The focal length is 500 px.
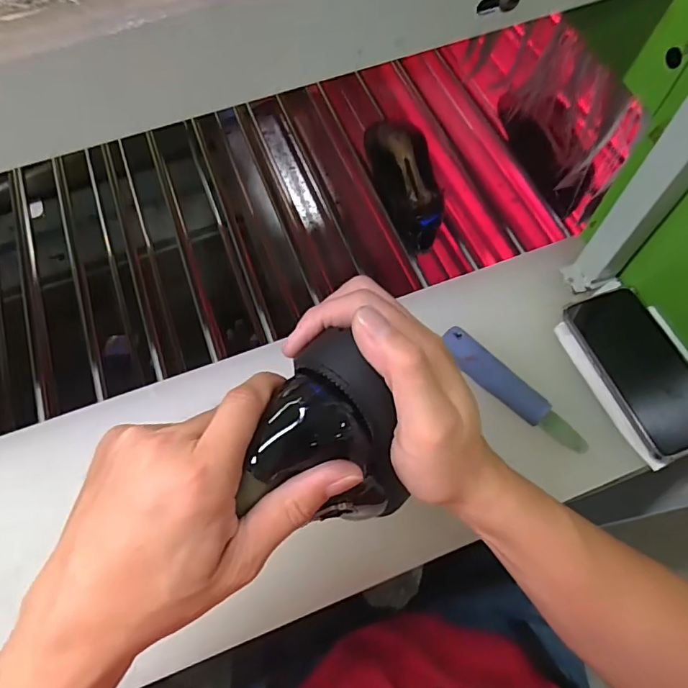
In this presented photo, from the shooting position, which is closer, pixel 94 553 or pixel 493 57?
pixel 94 553

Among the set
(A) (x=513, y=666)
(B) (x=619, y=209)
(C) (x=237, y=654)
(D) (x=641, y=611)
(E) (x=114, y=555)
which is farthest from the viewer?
(C) (x=237, y=654)

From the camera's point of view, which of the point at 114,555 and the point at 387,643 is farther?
the point at 387,643

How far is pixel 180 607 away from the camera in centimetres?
21.9

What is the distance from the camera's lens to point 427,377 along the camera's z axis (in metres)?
0.247

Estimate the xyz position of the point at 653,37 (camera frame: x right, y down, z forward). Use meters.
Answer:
(0.236, -0.234, 0.383)

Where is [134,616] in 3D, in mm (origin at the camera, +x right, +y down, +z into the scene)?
(-89, 116, 213)

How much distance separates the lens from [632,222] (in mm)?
434

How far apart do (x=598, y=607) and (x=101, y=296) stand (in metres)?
0.805

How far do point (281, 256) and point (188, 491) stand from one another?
673 mm

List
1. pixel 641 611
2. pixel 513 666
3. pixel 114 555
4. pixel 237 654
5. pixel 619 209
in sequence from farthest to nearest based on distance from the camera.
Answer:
1. pixel 237 654
2. pixel 513 666
3. pixel 619 209
4. pixel 641 611
5. pixel 114 555

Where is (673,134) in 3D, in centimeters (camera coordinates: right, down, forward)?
(24.0, -15.3, 36.7)

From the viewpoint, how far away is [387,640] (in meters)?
0.479

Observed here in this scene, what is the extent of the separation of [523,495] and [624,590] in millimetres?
82

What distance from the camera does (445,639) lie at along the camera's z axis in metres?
0.496

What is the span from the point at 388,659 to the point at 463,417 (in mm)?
317

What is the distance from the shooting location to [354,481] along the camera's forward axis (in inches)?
9.69

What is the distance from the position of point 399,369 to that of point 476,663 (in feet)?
1.240

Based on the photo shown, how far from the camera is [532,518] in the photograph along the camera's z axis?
289 millimetres

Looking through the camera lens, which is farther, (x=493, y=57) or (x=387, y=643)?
(x=493, y=57)

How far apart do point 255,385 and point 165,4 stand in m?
0.190

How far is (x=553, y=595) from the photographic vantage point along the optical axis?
1.019 feet

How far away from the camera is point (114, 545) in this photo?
0.213m
